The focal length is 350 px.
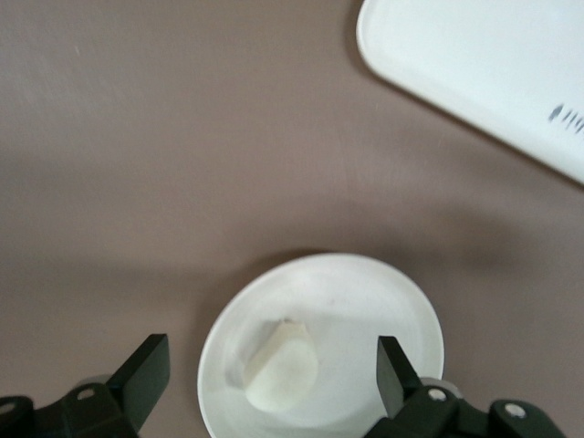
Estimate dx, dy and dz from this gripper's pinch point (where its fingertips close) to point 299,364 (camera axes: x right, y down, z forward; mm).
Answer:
(14, 53, 123)

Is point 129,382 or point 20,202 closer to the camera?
point 129,382

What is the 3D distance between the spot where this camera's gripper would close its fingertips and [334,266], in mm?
121

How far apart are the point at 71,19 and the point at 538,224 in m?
0.40

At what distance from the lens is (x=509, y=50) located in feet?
0.91

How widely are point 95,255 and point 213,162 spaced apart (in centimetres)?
10.7

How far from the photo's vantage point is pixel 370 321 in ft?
0.97

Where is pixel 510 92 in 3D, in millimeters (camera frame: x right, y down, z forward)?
(175, -106, 285)

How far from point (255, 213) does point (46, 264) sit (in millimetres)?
150

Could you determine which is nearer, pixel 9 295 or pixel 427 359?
pixel 9 295

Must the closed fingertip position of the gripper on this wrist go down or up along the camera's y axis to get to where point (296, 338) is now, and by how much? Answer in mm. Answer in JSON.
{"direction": "down", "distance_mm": 31}

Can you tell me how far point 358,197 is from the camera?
0.28 meters

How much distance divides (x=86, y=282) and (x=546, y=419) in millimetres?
269

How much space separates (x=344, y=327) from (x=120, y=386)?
206 mm

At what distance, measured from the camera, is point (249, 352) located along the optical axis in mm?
278

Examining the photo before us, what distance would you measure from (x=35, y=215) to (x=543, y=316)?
0.43m

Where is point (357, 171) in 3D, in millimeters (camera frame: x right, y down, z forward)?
(49, -41, 277)

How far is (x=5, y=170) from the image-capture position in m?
0.23

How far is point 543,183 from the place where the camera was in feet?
1.02

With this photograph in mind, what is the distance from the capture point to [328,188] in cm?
27.5

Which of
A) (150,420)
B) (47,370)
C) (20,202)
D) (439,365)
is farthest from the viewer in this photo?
(439,365)

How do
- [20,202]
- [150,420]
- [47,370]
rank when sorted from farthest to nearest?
[150,420], [47,370], [20,202]

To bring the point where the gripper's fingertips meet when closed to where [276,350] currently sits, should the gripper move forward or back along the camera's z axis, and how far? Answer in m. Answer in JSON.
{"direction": "forward", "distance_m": 0.119}

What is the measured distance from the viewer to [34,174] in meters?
0.24

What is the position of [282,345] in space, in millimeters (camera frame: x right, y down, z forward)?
(-10, 98, 283)

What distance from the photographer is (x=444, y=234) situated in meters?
0.30

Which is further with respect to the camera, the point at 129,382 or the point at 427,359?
the point at 427,359
